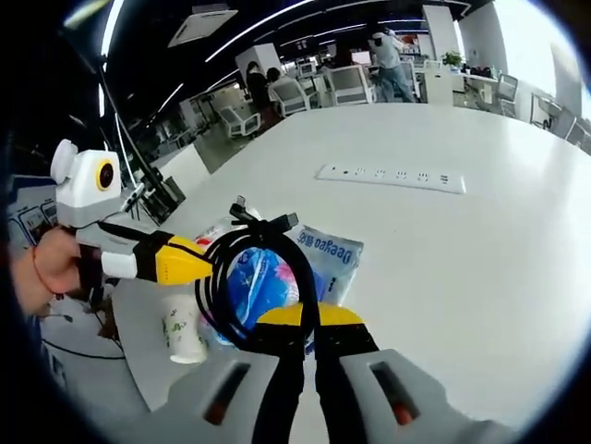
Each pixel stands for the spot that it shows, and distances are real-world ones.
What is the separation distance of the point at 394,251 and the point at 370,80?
2.703 m

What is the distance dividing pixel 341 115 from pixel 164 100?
5.450 metres

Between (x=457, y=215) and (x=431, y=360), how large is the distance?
20.5 cm

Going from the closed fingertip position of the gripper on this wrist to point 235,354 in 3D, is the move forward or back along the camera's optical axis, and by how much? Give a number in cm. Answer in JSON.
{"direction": "back", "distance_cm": 7.6}

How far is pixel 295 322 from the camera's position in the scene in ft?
0.268

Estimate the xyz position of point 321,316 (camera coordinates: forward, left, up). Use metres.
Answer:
(0.087, -0.008, -0.050)

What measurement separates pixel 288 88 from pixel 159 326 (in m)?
2.939

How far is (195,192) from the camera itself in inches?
23.08

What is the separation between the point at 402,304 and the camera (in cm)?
17.6

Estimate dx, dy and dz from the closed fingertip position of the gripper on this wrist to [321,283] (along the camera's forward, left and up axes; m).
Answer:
(0.090, -0.006, -0.024)

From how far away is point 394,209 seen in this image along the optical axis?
0.277 metres

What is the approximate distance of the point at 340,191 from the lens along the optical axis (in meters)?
0.348

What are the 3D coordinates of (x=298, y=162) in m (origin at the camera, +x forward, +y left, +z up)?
(0.486, 0.020, 0.136)

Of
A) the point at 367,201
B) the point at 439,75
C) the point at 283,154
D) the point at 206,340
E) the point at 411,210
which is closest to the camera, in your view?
the point at 206,340

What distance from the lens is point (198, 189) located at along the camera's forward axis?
0.601 meters

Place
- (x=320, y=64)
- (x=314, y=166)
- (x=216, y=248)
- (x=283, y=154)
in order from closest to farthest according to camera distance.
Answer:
(x=216, y=248) → (x=314, y=166) → (x=283, y=154) → (x=320, y=64)

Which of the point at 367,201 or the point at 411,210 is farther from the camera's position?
the point at 367,201

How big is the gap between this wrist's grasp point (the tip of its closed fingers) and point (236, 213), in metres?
0.092

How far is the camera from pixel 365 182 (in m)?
0.346

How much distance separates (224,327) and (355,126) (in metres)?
0.627

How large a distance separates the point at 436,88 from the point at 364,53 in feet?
3.954

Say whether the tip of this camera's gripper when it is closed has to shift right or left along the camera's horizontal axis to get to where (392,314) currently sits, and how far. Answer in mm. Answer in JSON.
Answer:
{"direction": "right", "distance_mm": 80}

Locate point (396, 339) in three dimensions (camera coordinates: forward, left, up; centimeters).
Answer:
(15.1, -9.0, -12.5)

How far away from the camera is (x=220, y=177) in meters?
0.605

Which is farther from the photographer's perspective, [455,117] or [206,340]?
[455,117]

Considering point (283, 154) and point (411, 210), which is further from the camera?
point (283, 154)

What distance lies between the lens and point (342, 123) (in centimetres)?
62.8
